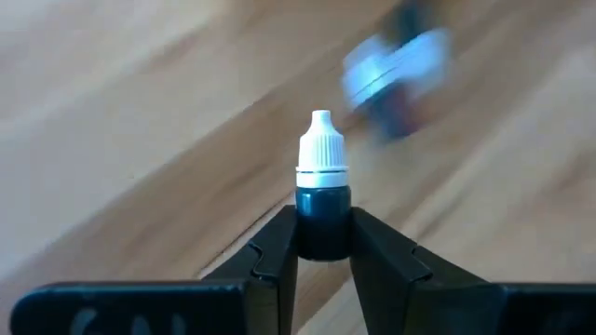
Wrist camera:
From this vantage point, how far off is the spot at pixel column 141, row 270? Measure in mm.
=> Roughly 113 mm from the viewpoint.
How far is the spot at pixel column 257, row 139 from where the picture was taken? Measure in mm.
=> Roughly 130 mm.
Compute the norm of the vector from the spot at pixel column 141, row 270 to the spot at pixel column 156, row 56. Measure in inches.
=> Close to 3.4 in.
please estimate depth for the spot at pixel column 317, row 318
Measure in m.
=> That's 0.122 m.
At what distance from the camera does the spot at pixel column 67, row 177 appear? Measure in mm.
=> 113 mm or so.
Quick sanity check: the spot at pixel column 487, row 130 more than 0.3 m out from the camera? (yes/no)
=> No
